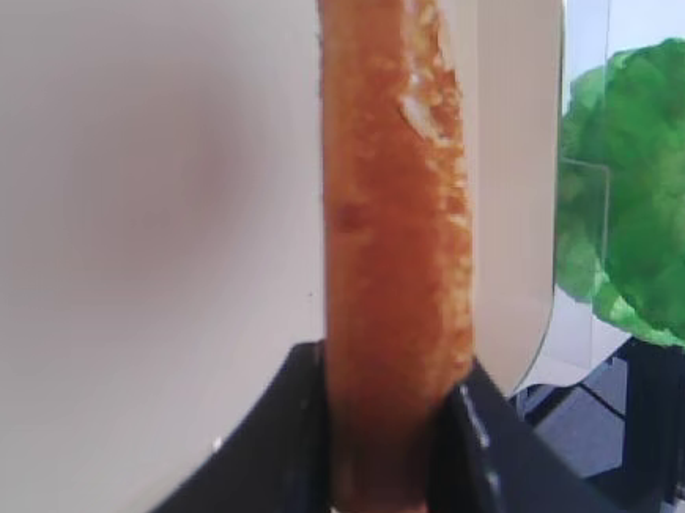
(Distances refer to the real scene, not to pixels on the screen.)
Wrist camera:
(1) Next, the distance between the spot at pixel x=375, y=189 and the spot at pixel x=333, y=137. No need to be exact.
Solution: 1 cm
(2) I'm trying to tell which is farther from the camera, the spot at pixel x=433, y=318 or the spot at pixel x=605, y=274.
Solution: the spot at pixel x=605, y=274
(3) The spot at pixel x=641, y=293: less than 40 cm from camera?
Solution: yes
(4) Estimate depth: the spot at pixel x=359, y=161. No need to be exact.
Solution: 9 cm
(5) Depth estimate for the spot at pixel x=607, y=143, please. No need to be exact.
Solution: 27 cm
